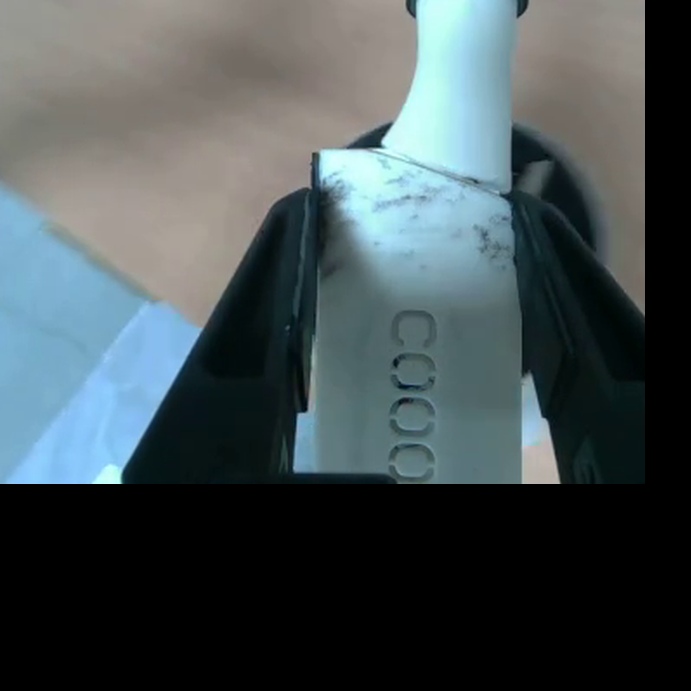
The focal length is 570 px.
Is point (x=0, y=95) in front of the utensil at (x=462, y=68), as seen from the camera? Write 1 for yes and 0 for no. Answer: 0
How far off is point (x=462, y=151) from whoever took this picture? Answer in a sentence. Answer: I'd say 12 centimetres.
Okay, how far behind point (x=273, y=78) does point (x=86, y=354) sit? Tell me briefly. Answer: 75 centimetres.
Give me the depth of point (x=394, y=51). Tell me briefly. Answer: Roughly 61 centimetres.
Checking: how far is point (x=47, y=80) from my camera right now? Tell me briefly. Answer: Approximately 77 centimetres.
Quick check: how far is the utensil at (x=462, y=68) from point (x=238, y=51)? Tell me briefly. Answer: Just about 61 centimetres.
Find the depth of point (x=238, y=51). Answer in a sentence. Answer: I'd say 69 centimetres.
